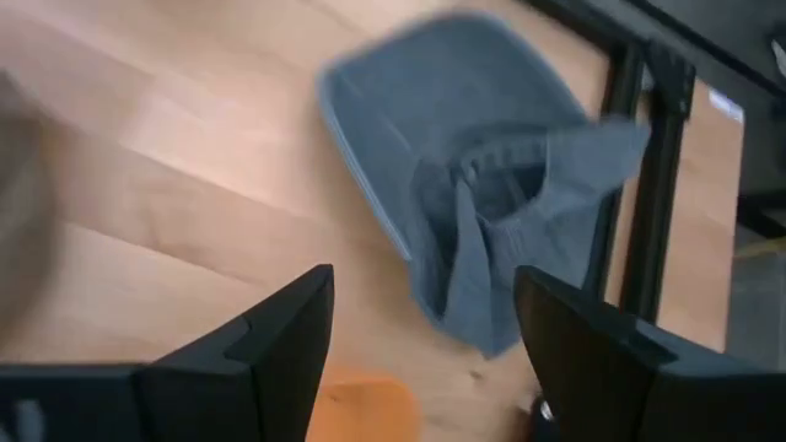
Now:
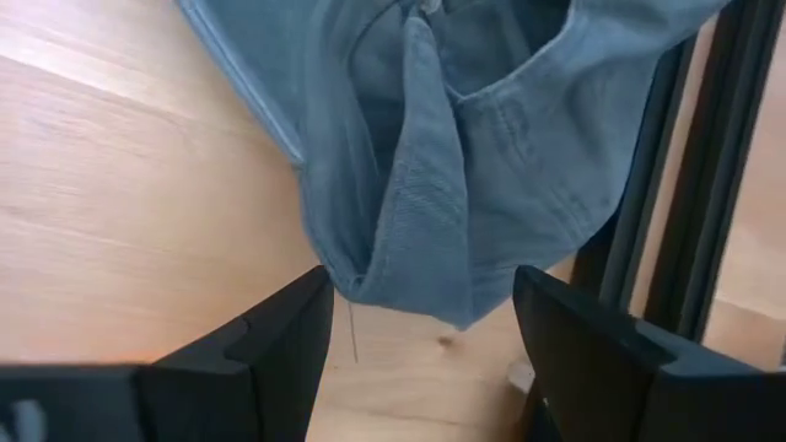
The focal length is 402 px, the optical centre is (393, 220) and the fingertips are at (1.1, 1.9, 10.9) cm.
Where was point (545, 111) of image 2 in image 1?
[534, 235]
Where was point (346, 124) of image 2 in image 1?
[425, 234]
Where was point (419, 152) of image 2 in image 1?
[466, 255]
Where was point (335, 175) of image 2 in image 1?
[425, 265]
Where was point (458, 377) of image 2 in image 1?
[484, 401]
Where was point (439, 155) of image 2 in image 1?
[476, 256]
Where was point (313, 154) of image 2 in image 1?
[413, 253]
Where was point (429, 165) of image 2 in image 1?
[471, 262]
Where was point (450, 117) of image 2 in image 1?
[480, 234]
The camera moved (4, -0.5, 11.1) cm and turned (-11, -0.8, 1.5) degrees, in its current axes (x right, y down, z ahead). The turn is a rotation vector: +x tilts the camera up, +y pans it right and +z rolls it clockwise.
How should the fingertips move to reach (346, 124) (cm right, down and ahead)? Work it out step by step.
Match in image 1: (425, 234)
Lens distortion: small
Without the rotation = (425, 234) rotated by (11, 0.8, -1.5) degrees = (430, 155)
Disparity in x = 430 - 346 = 84 px
Pixels from centre = 430 - 393 = 37 px
Depth = (focal length * move right - pixels from centre * move ahead) / disparity = (402 * 4 - 37 * 11.1) / 84 = (1608 - 410.7) / 84 = 1197.3 / 84 = 14.3 cm
Right of the camera = (x - centre x) * depth / focal length = (346 - 393) * 14.3 / 402 = -1.7 cm
Down from the camera = (y - centre y) * depth / focal length = (124 - 220) * 14.3 / 402 = -3.4 cm
Offset = (right, down, depth) - fingertips = (-1.7, -3.4, 14.3) - (1.1, 1.9, 10.9) = (-2.8, -5.3, 3.4) cm
Between the fingers? no
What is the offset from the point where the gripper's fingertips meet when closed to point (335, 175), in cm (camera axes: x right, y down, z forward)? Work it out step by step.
Match in image 1: (425, 265)
Lens distortion: small
Without the rotation = (425, 265) rotated by (11, 0.8, -1.5) degrees = (431, 187)
Disparity in x = 431 - 335 = 96 px
Pixels from centre = 431 - 393 = 38 px
Depth = (focal length * move right - pixels from centre * move ahead) / disparity = (402 * 4 - 38 * 11.1) / 96 = (1608 - 421.8) / 96 = 1186.2 / 96 = 12.4 cm
Right of the camera = (x - centre x) * depth / focal length = (335 - 393) * 12.4 / 402 = -1.8 cm
Down from the camera = (y - centre y) * depth / focal length = (175 - 220) * 12.4 / 402 = -1.4 cm
Offset = (right, down, depth) - fingertips = (-1.8, -1.4, 12.4) - (1.1, 1.9, 10.9) = (-2.9, -3.3, 1.5) cm
Between the fingers? no
